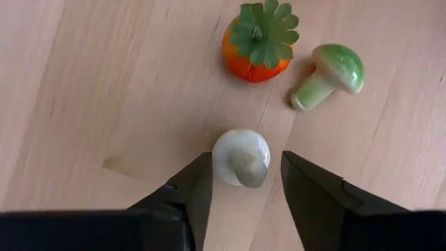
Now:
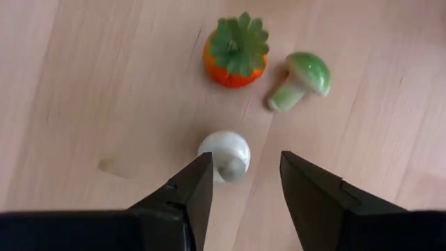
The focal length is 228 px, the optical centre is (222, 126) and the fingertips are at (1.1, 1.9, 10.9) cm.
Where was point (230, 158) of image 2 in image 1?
[248, 159]
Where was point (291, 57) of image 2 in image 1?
[321, 49]
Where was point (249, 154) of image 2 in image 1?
[269, 155]
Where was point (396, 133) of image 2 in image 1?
[433, 138]
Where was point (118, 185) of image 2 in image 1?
[126, 184]
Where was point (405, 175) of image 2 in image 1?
[443, 184]
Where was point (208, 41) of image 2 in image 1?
[229, 29]
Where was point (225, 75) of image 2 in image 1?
[247, 66]
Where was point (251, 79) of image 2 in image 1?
[275, 72]
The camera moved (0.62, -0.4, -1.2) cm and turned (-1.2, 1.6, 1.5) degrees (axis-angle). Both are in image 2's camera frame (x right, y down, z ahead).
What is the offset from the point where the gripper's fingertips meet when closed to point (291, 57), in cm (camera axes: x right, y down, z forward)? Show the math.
In image 1: (321, 49)
Lens distortion: small
Corrected for the turn = (321, 49) rotated by (1.2, -1.6, -1.5) degrees = (312, 42)
Parallax in x = 312 - 291 = 21 px
Pixels from centre = 312 - 222 = 90 px
Depth = (focal length * move right - pixels from centre * move ahead) / parallax = (228 * 0.62 - 90 * (-1.2)) / 21 = (141.36 - (-108)) / 21 = 249.36 / 21 = 11.9 cm
Right of the camera = (x - centre x) * depth / focal length = (291 - 222) * 11.9 / 228 = 3.6 cm
Down from the camera = (y - centre y) * depth / focal length = (57 - 126) * 11.9 / 228 = -3.6 cm
Offset = (right, down, depth) - fingertips = (3.6, -3.6, 11.9) - (1.1, 1.9, 10.9) = (2.5, -5.5, 1.0) cm
Between the fingers? no
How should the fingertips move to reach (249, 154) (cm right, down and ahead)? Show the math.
In image 1: (269, 155)
Lens distortion: small
Corrected for the turn = (269, 155) rotated by (1.2, -1.6, -1.5) degrees = (263, 149)
Parallax in x = 263 - 249 = 14 px
Pixels from centre = 263 - 222 = 41 px
Depth = (focal length * move right - pixels from centre * move ahead) / parallax = (228 * 0.62 - 41 * (-1.2)) / 14 = (141.36 - (-49.2)) / 14 = 190.56 / 14 = 13.6 cm
Right of the camera = (x - centre x) * depth / focal length = (249 - 222) * 13.6 / 228 = 1.6 cm
Down from the camera = (y - centre y) * depth / focal length = (154 - 126) * 13.6 / 228 = 1.7 cm
Offset = (right, down, depth) - fingertips = (1.6, 1.7, 13.6) - (1.1, 1.9, 10.9) = (0.5, -0.2, 2.7) cm
Between the fingers? no
